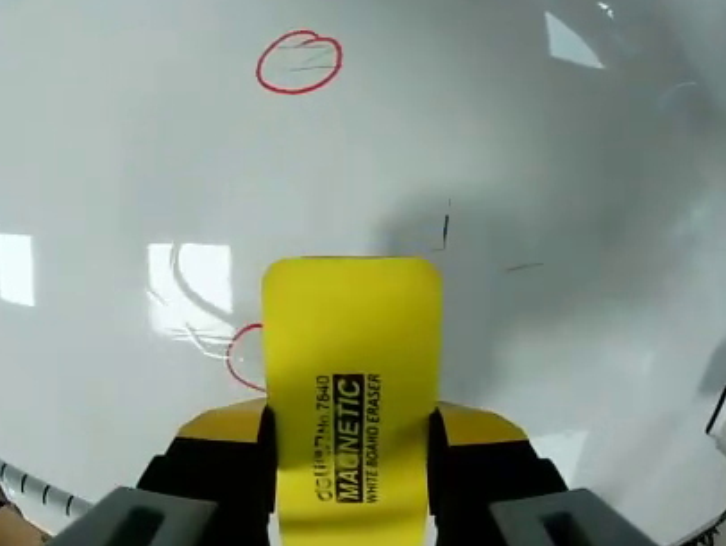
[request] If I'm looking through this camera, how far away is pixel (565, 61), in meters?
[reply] It's roughly 0.160 meters from the lens.
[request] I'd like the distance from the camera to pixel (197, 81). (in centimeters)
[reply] 16.5 centimeters from the camera.
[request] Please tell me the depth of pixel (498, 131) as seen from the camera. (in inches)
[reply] It's about 6.6 inches away.
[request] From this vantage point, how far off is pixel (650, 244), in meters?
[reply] Maybe 0.175 meters.
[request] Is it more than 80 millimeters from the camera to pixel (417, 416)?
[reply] yep
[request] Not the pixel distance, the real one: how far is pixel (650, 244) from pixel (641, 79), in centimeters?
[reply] 10.0 centimeters
